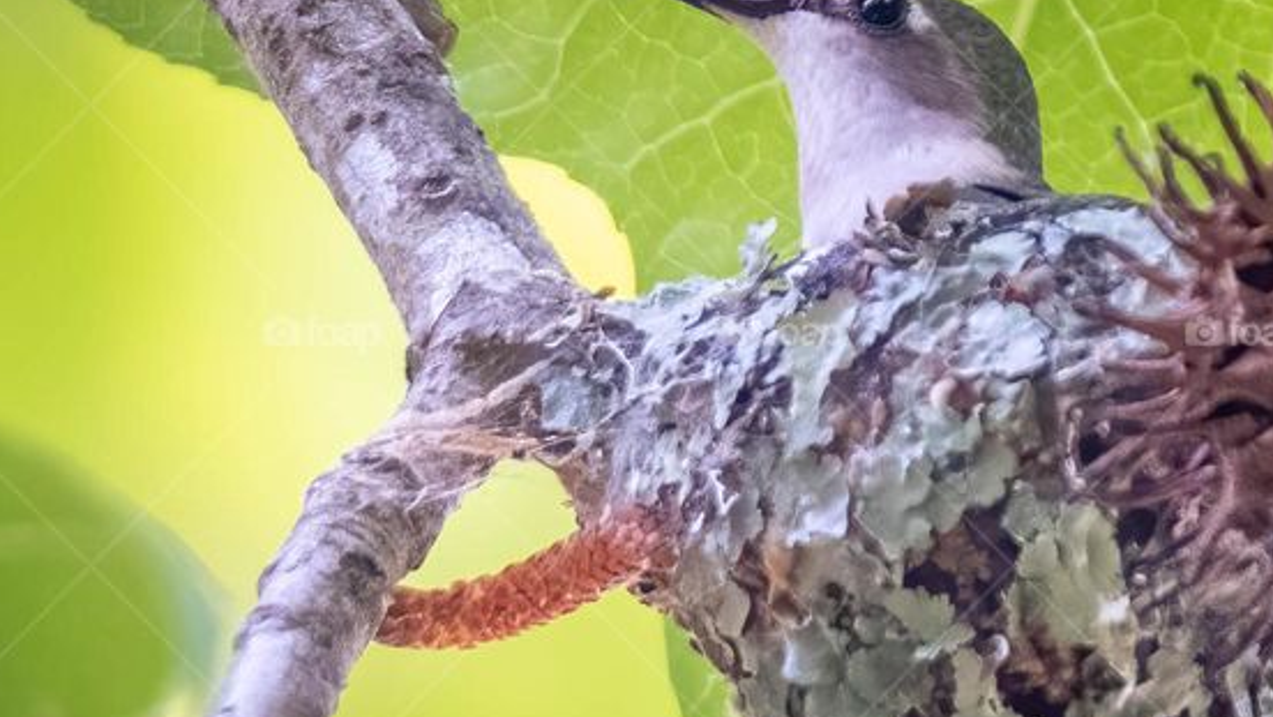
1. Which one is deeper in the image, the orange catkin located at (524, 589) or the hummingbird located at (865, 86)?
the hummingbird
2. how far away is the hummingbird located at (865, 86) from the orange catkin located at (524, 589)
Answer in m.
0.049 m
